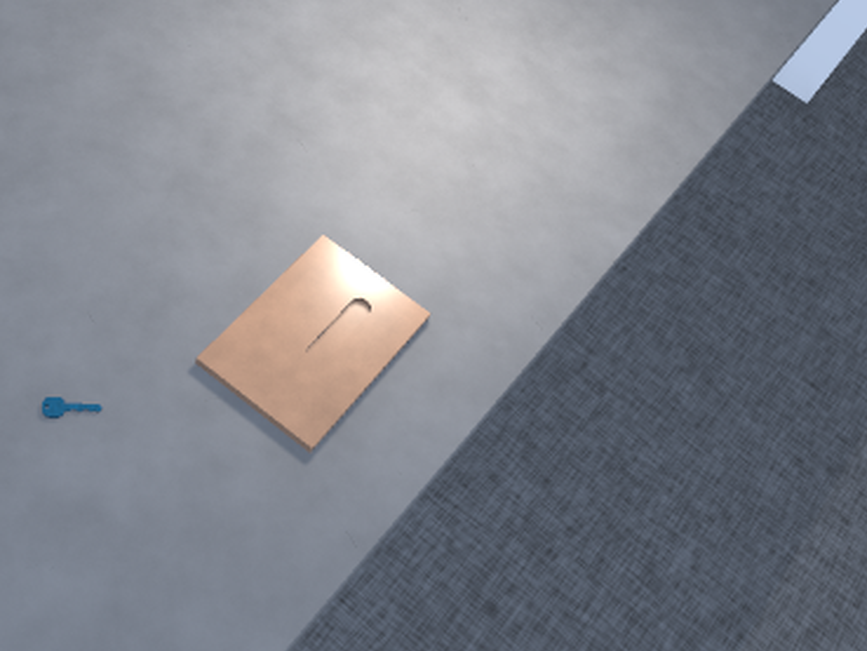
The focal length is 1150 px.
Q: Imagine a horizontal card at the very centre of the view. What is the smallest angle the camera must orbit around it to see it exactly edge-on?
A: About 54°
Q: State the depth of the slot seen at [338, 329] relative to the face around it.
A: About 5 millimetres
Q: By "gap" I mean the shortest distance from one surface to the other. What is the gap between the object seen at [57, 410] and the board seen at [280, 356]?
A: About 96 millimetres
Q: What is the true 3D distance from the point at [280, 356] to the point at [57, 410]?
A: About 208 millimetres
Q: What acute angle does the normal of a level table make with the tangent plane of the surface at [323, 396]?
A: About 90°
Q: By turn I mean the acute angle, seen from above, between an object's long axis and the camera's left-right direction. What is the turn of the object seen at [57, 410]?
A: About 7°
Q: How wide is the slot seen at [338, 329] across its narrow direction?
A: About 21 millimetres
